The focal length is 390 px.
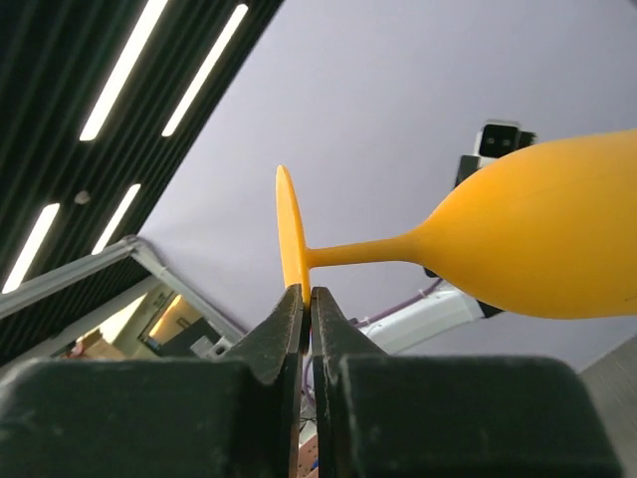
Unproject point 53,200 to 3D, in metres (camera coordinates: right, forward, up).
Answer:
(-1.730, 2.576, 0.285)

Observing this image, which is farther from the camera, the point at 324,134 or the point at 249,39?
the point at 249,39

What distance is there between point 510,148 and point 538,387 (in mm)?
498

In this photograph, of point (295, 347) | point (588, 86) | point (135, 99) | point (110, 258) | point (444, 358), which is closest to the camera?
point (444, 358)

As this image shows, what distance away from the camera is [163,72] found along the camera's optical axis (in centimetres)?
255.9

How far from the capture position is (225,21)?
2.689 m

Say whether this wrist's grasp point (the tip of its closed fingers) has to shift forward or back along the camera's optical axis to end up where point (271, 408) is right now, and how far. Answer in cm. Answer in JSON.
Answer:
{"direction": "back", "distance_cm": 9.9}

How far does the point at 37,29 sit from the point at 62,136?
2.229ft

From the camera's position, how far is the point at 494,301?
158mm

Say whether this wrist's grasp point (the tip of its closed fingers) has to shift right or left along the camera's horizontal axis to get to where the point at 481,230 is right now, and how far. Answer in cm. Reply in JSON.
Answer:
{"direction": "right", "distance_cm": 6.7}

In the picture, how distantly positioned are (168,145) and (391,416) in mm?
3593

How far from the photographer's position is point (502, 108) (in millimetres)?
720

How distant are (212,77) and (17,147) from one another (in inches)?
58.78

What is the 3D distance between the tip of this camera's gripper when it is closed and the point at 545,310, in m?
0.093

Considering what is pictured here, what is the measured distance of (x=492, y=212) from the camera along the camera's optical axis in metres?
0.149

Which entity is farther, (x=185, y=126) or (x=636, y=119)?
(x=185, y=126)

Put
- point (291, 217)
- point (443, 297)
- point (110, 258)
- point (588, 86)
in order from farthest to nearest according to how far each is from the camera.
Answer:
point (110, 258)
point (588, 86)
point (443, 297)
point (291, 217)

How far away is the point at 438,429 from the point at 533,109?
32.58 inches

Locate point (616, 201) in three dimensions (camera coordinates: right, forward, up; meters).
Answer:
(0.106, 0.134, 0.015)

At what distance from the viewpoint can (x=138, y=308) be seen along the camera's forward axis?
3.993 metres

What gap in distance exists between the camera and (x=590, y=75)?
0.675m

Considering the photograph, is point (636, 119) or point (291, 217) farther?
point (636, 119)

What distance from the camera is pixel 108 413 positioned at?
3.1cm

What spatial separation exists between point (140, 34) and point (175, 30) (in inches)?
11.69

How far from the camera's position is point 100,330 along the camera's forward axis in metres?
3.909

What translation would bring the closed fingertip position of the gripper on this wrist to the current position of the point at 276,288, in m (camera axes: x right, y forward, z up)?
(-0.087, 0.791, -0.090)

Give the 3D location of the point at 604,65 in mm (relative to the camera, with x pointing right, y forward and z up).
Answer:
(502, 667, 307)
